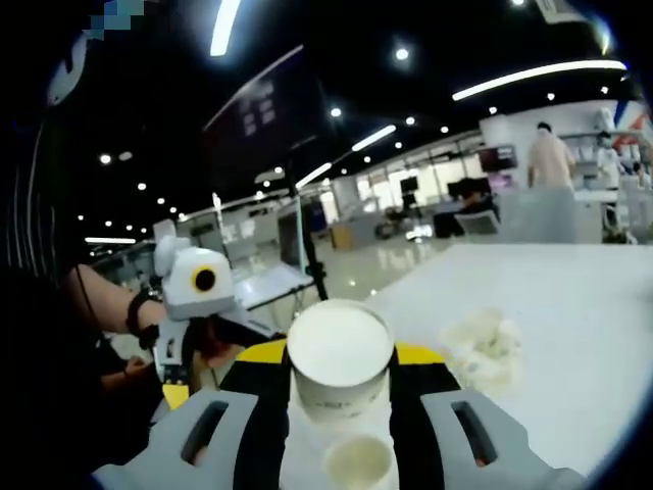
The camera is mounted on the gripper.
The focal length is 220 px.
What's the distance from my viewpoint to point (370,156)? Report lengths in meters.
5.58 m
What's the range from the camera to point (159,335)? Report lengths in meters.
0.14 m
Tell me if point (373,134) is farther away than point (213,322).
Yes
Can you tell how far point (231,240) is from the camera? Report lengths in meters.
5.46 m
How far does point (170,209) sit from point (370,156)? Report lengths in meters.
5.87 m
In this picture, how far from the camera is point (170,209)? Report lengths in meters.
4.72 m
